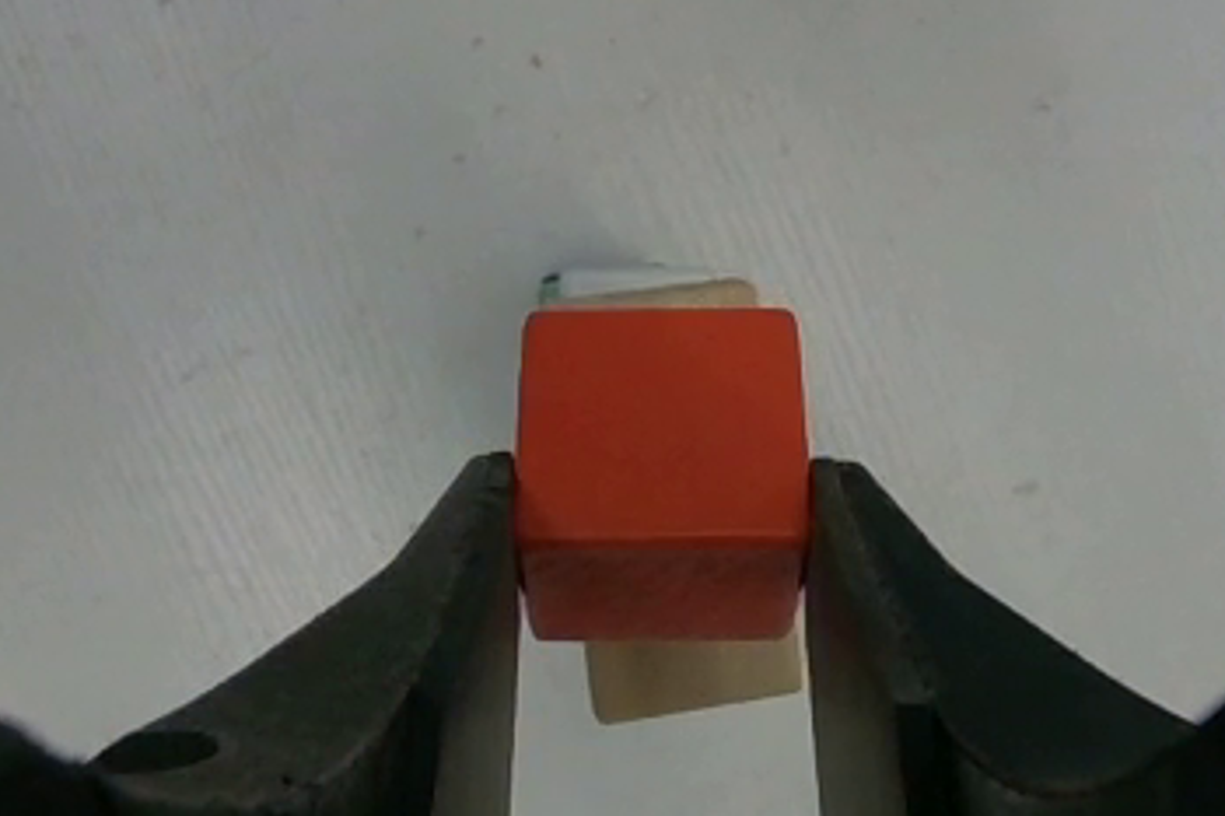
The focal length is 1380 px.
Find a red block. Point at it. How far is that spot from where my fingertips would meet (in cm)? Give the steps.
Where the fingertips would meet: pixel (676, 457), depth ≈ 14.9 cm
Red block: pixel (666, 429), depth ≈ 14.0 cm
Ahead = object depth − fingertip depth = 14.0 − 14.9 = -0.9 cm
Right of the fingertips ≈ -0.1 cm
Down from the fingertips ≈ -0.4 cm
Straight-line distance = √(ahead² + right² + down²) = √((-0.9)² + (-0.1)² + (-0.4)²) = 1.0 cm
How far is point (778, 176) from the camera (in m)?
0.36
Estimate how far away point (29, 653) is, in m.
0.34
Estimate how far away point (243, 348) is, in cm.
34.4
